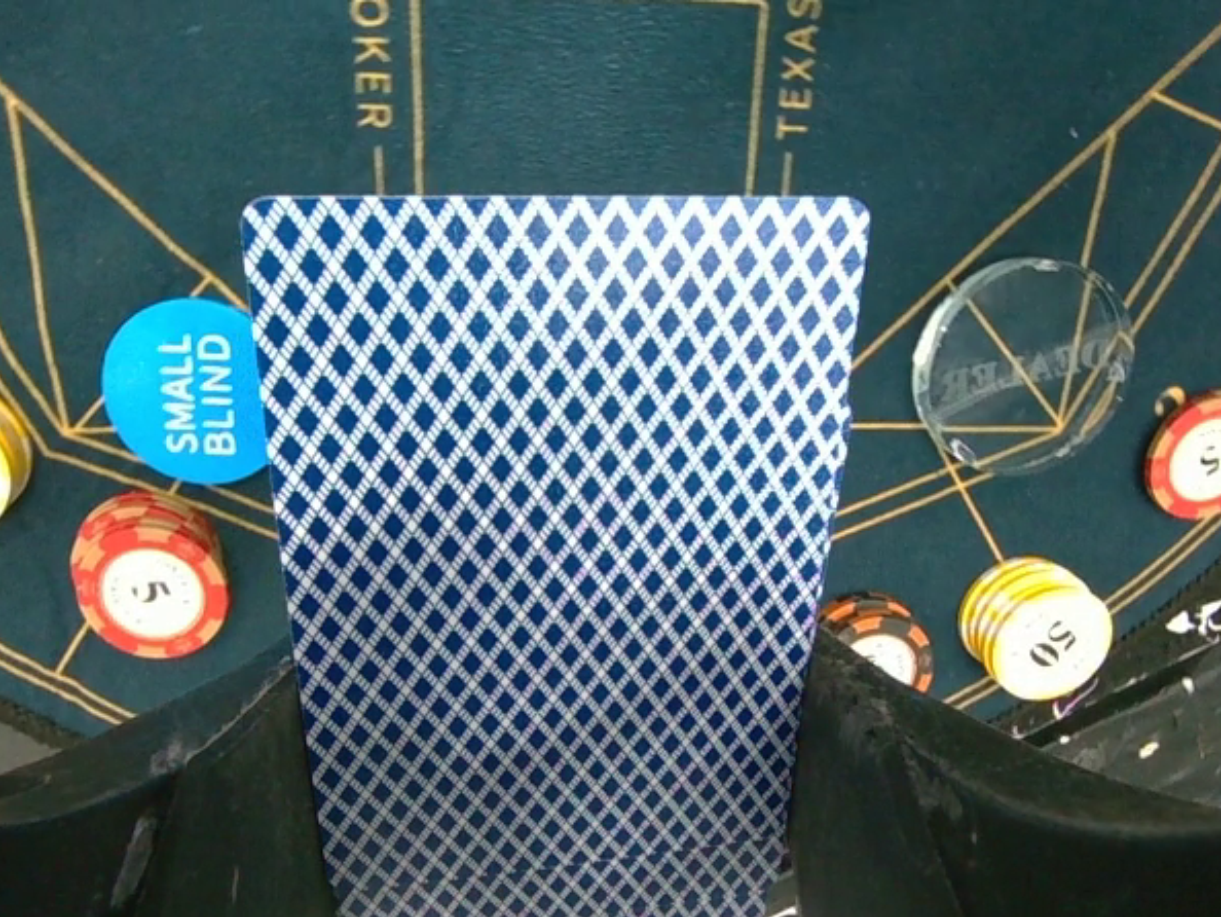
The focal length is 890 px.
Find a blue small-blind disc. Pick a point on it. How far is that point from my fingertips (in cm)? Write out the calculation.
Where the fingertips would meet: at (567, 608), depth ≈ 14.9 cm
Blue small-blind disc: at (177, 360), depth ≈ 23.2 cm
Forward = object depth − fingertip depth = 23.2 − 14.9 = 8.3 cm
Right of the fingertips ≈ -10.3 cm
Down from the fingertips ≈ -5.5 cm
Distance = √(forward² + right² + down²) = √(8.3² + (-10.3)² + (-5.5)²) = 14.3 cm
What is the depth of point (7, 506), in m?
0.237
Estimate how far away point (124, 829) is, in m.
0.066
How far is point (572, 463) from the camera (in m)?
0.099
